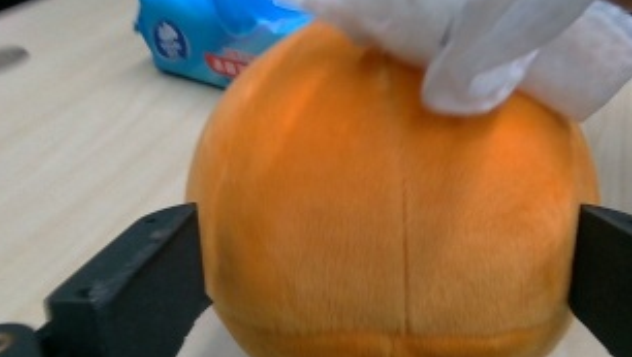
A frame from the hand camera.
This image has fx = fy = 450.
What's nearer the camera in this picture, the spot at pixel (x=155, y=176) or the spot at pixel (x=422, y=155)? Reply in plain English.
Out of the spot at pixel (x=155, y=176) and the spot at pixel (x=422, y=155), closest to the camera is the spot at pixel (x=422, y=155).
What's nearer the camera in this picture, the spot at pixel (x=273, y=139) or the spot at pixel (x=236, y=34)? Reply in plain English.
Out of the spot at pixel (x=273, y=139) and the spot at pixel (x=236, y=34), closest to the camera is the spot at pixel (x=273, y=139).
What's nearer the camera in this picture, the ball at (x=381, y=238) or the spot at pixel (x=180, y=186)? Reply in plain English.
Out of the ball at (x=381, y=238) and the spot at pixel (x=180, y=186), closest to the camera is the ball at (x=381, y=238).
